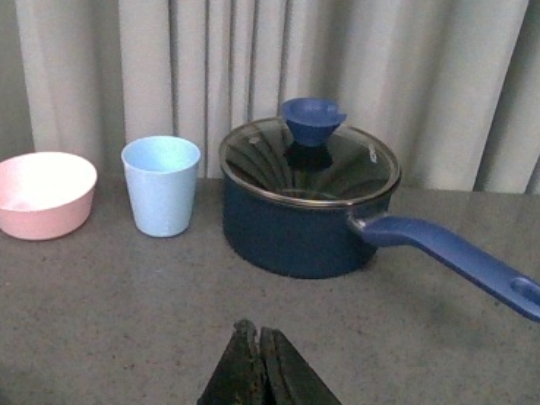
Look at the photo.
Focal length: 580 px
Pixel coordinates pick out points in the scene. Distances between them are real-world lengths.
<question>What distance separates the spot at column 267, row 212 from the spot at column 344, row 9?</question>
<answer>24.6 cm</answer>
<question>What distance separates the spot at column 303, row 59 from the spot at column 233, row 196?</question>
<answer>17.3 cm</answer>
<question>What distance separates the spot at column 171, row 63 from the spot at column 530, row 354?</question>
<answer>42.4 cm</answer>
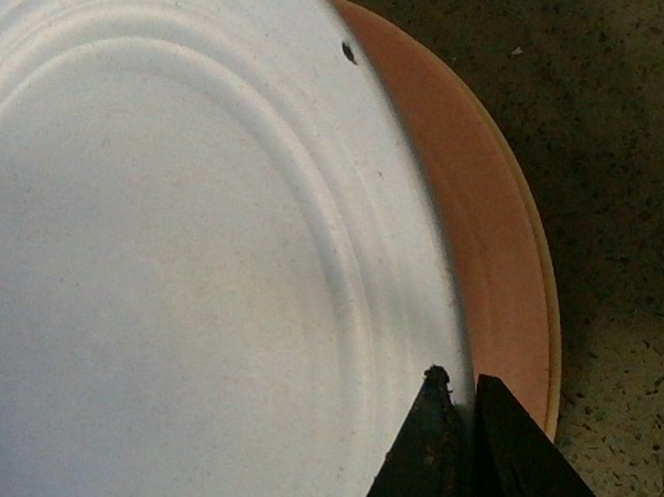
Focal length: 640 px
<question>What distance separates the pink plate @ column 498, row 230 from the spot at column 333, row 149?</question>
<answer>6.2 cm</answer>
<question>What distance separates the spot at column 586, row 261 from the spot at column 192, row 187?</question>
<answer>10.4 cm</answer>
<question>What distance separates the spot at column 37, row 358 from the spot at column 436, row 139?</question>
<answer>11.9 cm</answer>
